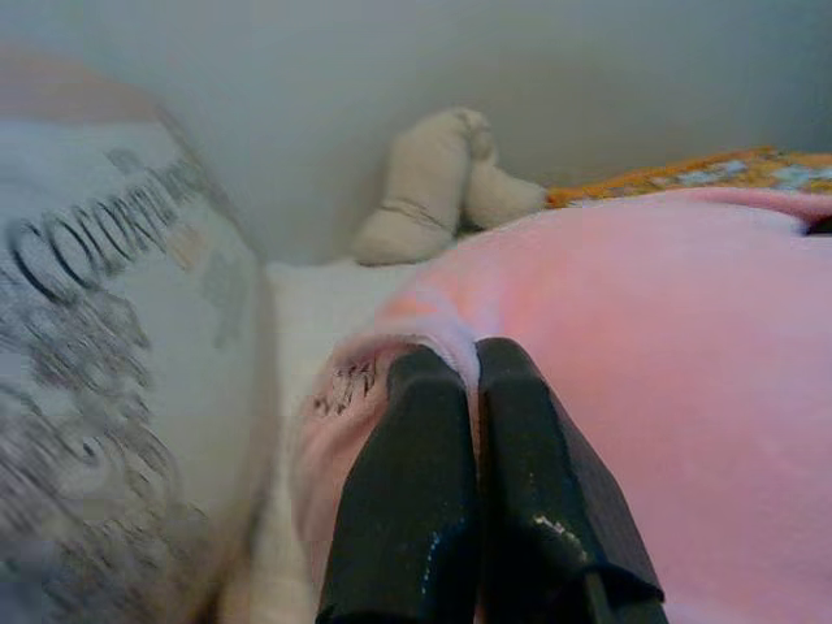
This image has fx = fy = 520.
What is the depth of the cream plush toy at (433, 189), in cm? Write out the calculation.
True size ≈ 23.4 cm
Edges: (408, 130), (453, 234)
Apparent size = √((453 - 408)² + (234 - 130)²) = 113 px
Distance from the camera = focal length × true size / apparent size = 520 × 23.4 / 113 = 107.7 cm
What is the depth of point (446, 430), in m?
0.07
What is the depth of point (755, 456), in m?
0.09
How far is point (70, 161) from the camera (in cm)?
49.6
